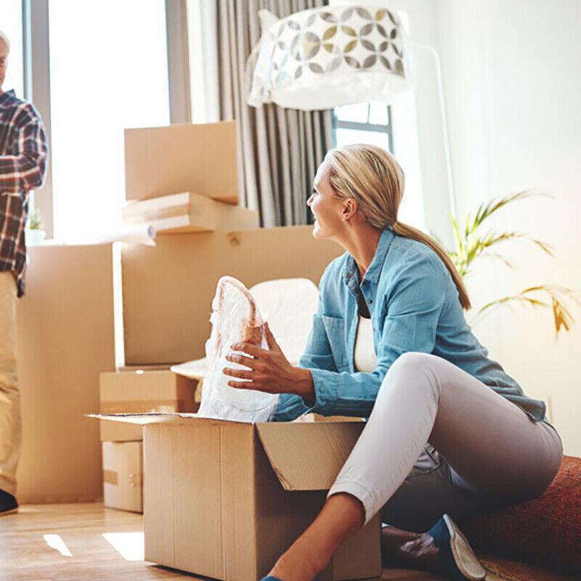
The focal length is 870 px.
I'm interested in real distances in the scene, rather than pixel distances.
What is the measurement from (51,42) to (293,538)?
2.82 metres

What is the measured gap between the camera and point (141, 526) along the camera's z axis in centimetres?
209

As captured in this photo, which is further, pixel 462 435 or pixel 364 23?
pixel 364 23

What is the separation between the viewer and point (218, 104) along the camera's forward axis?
361 cm

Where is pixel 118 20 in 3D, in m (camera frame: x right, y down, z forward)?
(-0.73, -1.15, 3.71)

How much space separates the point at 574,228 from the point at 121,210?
155 centimetres

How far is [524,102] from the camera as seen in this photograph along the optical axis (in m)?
3.29

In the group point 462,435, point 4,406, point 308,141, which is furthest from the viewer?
point 308,141

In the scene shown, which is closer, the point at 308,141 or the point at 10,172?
the point at 10,172

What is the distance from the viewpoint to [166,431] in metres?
1.51

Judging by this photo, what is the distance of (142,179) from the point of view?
2.83 m

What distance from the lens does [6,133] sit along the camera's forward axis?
2.56 m

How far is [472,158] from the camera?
3.73m

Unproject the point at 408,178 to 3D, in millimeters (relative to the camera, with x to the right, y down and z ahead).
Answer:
(545, -518, 4012)

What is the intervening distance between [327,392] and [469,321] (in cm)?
261

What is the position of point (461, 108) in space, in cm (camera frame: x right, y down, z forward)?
(75, -80, 380)

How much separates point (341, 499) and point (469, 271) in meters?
2.28

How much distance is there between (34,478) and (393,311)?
168 centimetres

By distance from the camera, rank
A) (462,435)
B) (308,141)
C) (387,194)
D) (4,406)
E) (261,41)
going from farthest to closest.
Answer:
(308,141)
(261,41)
(4,406)
(387,194)
(462,435)

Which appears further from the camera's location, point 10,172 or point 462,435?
point 10,172

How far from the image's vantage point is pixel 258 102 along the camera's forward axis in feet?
10.5

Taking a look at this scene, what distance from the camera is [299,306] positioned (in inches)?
103

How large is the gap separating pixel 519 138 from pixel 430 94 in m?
0.73
